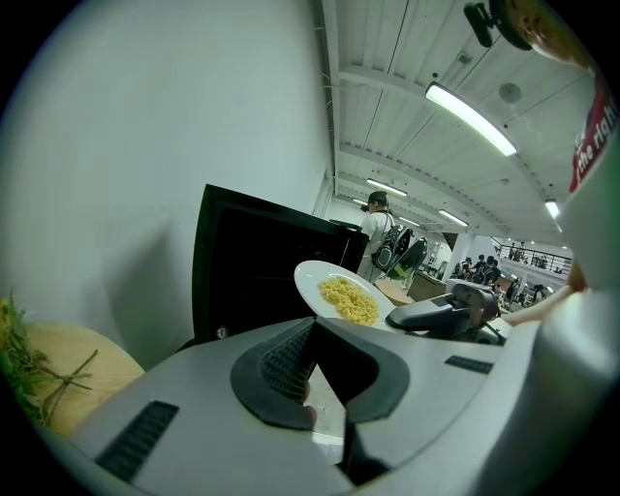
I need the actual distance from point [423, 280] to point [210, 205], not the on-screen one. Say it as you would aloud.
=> three hundred seventy-two centimetres
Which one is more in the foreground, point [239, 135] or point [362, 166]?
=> point [239, 135]
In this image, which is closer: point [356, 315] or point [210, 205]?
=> point [356, 315]
